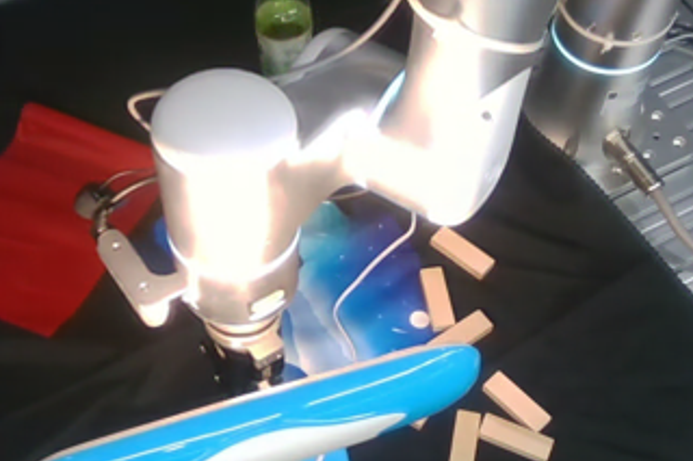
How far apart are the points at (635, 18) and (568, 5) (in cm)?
7.5
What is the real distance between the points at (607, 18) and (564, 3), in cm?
6.0
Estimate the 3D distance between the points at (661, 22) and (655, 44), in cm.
3.5
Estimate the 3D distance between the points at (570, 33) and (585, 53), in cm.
2.7
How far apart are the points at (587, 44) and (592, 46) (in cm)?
0.5
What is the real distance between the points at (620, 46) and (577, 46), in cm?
4.7
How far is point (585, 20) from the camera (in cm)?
104.2
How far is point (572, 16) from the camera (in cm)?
105.5
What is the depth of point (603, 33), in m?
1.042
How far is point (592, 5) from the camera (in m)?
1.023
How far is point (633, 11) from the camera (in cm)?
100.9
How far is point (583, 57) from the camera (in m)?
1.082
